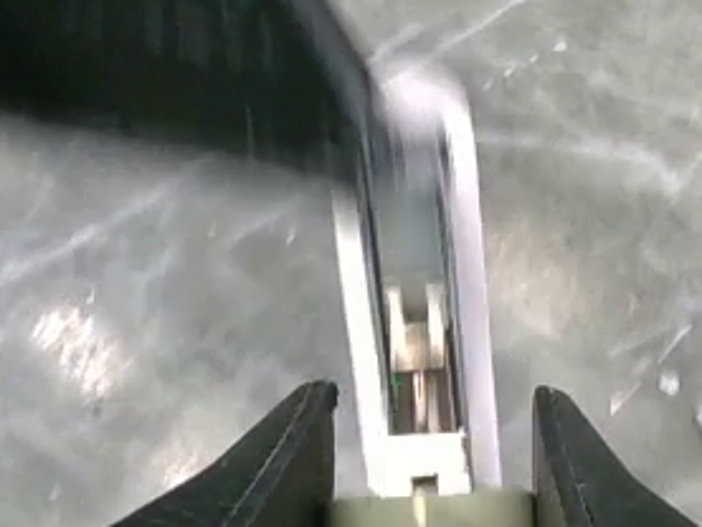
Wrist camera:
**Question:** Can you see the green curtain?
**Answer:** no

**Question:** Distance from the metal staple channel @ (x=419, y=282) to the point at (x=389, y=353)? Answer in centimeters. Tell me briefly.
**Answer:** Roughly 1.4cm in a straight line.

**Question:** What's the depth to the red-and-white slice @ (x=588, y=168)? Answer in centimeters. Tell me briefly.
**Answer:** I can't find the red-and-white slice in this picture.

